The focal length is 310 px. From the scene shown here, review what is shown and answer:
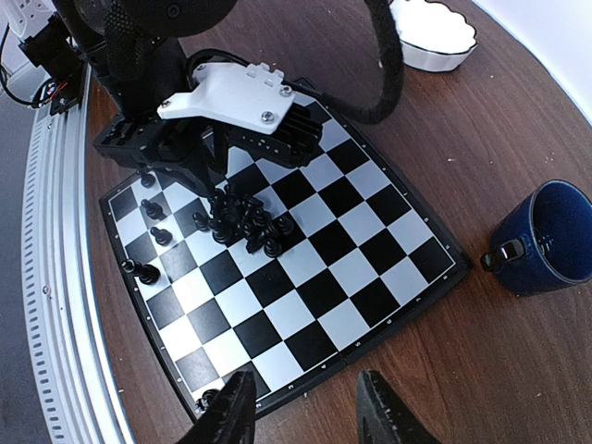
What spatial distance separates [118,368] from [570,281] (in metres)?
0.41

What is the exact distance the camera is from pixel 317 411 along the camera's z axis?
23.4 centimetres

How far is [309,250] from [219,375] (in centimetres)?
13.3

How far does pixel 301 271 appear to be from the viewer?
0.26 m

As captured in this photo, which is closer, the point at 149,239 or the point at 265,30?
the point at 149,239

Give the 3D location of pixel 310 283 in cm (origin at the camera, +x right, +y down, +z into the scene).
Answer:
(0.8, 5.3, 25.9)

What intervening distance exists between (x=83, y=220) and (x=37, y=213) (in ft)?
0.33

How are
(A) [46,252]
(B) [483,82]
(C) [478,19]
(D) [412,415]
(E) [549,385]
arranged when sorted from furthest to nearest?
1. (C) [478,19]
2. (B) [483,82]
3. (A) [46,252]
4. (E) [549,385]
5. (D) [412,415]

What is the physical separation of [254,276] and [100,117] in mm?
343

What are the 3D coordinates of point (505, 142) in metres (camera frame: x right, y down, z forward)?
(0.246, -0.092, 0.315)

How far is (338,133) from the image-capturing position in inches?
12.26

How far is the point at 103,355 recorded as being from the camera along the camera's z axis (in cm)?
26.0

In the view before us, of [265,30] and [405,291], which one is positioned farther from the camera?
[265,30]

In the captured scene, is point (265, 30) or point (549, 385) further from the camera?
point (265, 30)

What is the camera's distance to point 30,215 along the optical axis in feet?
1.07

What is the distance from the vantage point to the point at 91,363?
0.26 m

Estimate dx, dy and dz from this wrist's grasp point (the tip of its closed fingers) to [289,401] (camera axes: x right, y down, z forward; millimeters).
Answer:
(-11, 94, 134)

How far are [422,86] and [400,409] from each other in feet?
1.24

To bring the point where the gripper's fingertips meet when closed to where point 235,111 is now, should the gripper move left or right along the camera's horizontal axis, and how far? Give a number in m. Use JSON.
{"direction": "left", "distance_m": 0.037}

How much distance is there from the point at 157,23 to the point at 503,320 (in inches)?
13.13

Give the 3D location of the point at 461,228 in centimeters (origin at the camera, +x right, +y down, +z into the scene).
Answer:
(15.8, 0.9, 28.2)

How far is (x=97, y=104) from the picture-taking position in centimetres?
39.3

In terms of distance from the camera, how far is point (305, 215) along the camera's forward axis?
281 millimetres

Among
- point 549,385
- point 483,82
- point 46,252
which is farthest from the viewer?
point 483,82

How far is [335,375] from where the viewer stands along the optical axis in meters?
0.24

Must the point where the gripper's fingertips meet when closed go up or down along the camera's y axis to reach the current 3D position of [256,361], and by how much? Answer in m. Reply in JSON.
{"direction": "down", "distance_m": 0.062}

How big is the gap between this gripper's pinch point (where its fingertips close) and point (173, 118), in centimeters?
16.1
